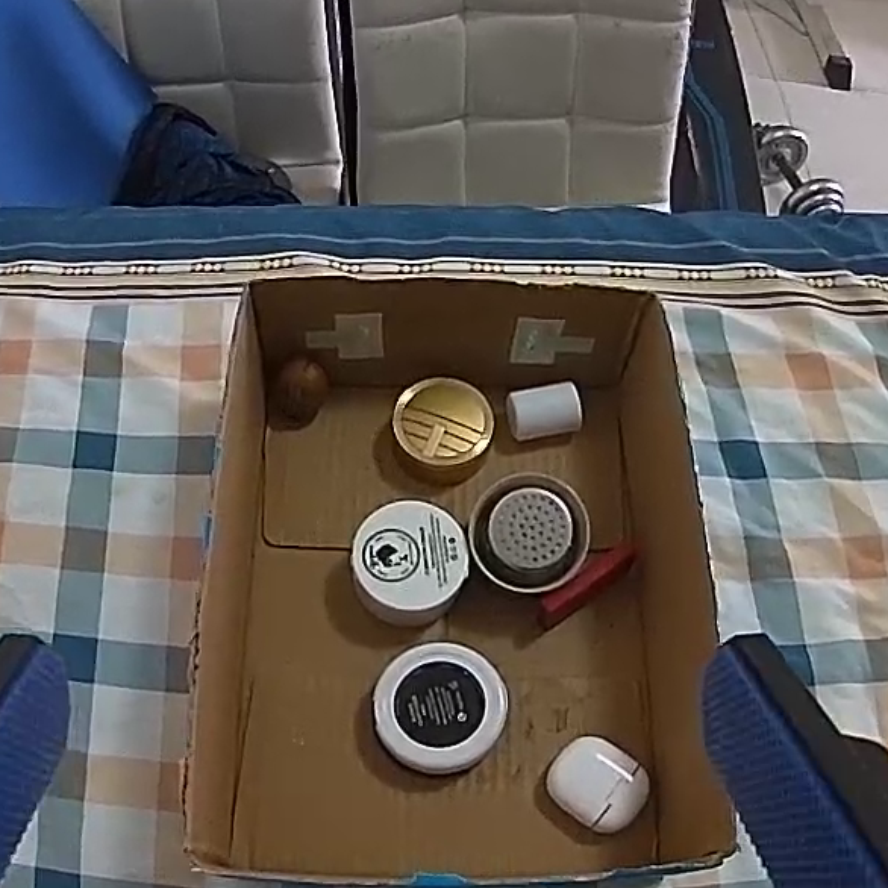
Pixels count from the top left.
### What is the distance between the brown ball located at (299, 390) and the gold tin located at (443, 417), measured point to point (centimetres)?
About 9.8 centimetres

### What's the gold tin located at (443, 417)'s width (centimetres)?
About 6.9 centimetres

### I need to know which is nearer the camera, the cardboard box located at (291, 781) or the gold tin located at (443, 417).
The cardboard box

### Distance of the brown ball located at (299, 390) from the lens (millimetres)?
About 625 millimetres

